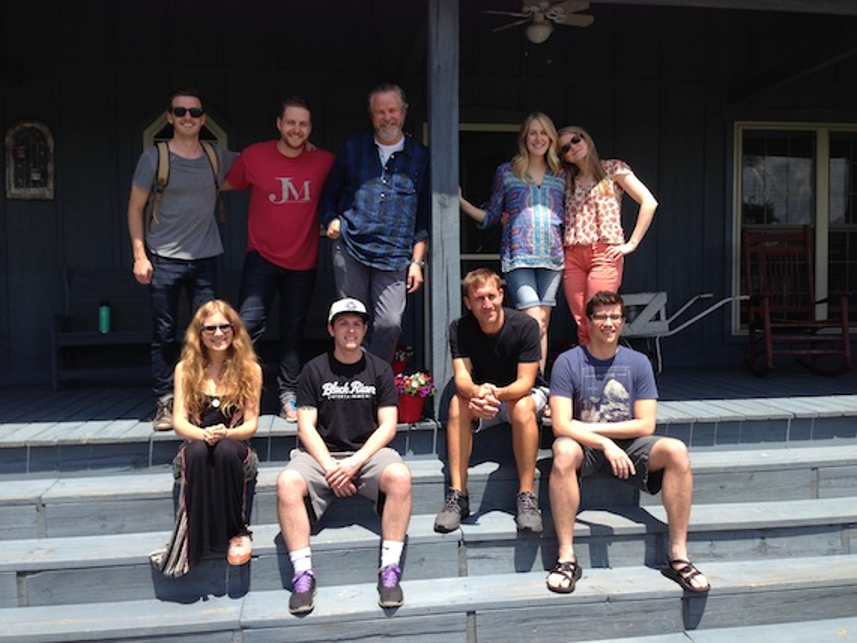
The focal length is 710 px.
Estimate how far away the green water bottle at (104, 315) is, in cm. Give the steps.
Endpoints: (104, 300), (104, 334)
Real size ≈ 22.1 cm
Apparent size = 334 − 300 = 34 px
Depth = focal length × real size ÷ apparent size = 710 × 22.1 ÷ 34 = 461.5 cm
